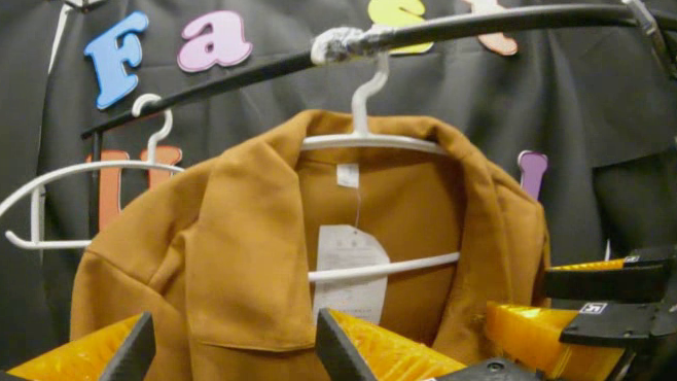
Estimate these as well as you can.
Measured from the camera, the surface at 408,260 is 8.9in away.
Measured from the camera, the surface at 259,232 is 6.9in away.
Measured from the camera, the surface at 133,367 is 3.7in away.
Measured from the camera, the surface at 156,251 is 6.6in away.
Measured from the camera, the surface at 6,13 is 17.6in away.
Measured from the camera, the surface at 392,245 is 8.8in away.
